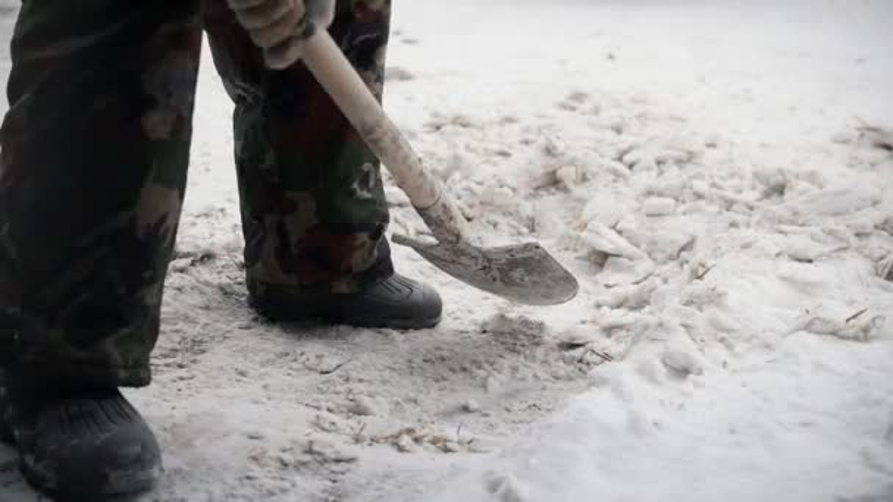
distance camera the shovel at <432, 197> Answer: Roughly 2.18 m from the viewpoint.
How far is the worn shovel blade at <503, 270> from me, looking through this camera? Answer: Its depth is about 2.28 m.
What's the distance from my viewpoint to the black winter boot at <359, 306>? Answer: Looks like 2.31 m.
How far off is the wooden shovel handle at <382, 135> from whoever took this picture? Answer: It's roughly 2.04 m from the lens.
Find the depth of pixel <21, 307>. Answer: 1.81 m or so.
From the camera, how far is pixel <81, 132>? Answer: About 1.77 m from the camera.
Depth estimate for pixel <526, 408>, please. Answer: I'd say 2.14 m.
